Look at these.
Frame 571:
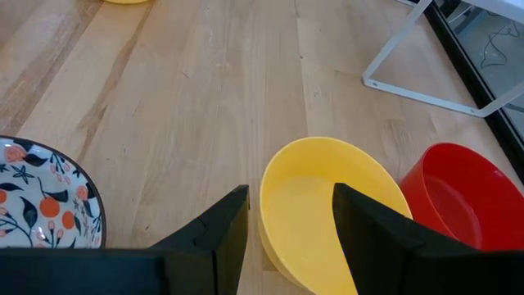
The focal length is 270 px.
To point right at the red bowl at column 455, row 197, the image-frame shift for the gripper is down.
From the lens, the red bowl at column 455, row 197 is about 286 mm away.
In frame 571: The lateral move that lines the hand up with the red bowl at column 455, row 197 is 198 mm right.
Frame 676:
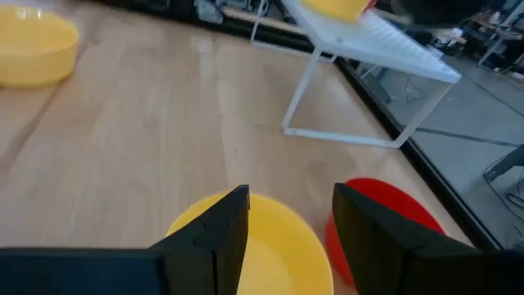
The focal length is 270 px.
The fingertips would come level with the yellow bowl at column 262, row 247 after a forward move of 92 mm.
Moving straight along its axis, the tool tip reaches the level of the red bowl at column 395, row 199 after 152 mm.
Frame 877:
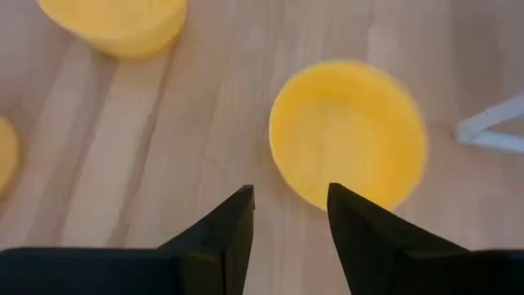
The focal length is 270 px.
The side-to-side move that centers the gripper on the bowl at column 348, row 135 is 65 mm right.
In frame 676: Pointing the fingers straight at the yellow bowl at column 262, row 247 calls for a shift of 12 mm left and 107 mm down.
